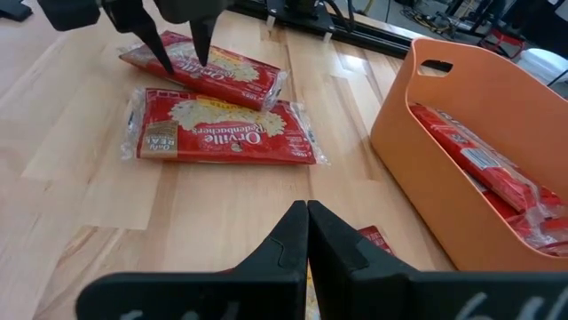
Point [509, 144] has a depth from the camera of 34 centimeters.
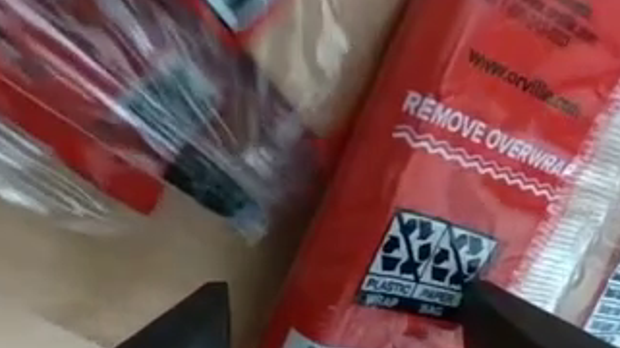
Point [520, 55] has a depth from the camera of 10 centimeters.
